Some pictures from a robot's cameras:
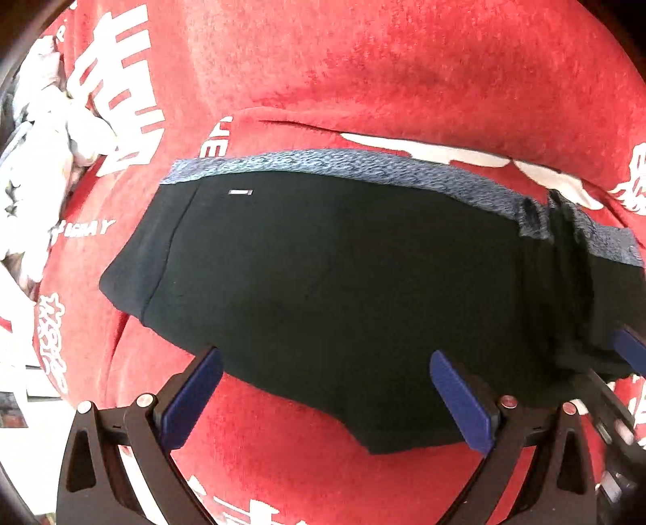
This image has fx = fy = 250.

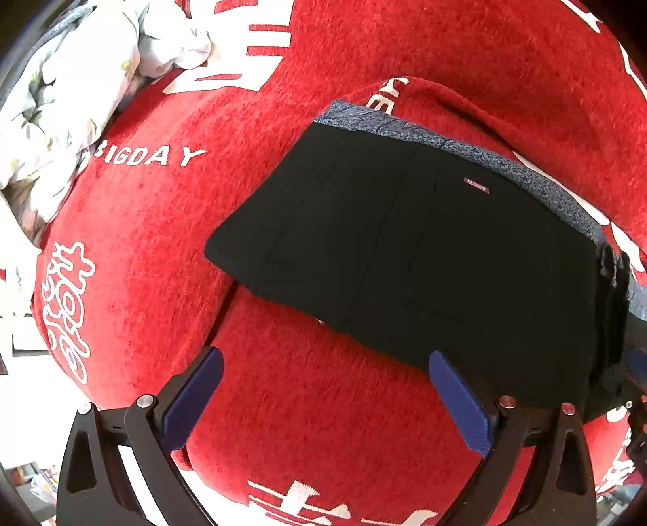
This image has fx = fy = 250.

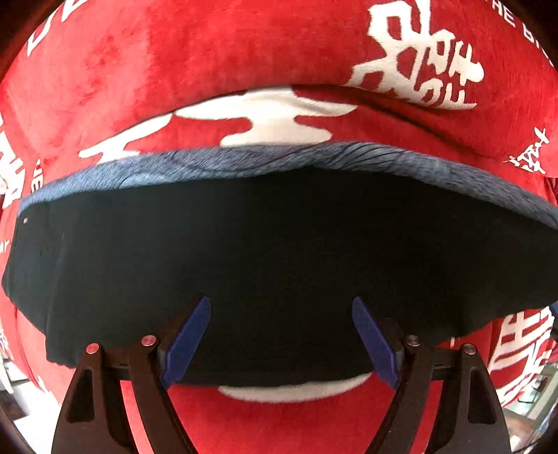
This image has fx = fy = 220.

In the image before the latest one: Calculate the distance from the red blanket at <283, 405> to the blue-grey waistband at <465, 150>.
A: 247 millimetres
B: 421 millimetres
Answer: A
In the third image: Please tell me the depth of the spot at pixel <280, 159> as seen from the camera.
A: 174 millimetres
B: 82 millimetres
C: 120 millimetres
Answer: A
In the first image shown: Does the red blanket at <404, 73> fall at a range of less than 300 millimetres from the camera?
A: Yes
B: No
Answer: A
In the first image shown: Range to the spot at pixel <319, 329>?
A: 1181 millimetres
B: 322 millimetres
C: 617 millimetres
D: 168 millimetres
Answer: D
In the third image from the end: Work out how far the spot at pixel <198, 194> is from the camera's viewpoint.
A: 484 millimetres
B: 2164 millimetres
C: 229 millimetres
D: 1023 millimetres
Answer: C
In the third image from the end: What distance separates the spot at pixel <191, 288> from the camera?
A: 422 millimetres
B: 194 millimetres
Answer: B
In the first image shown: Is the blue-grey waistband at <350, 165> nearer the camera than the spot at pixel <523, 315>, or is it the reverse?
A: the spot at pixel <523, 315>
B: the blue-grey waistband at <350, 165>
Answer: A
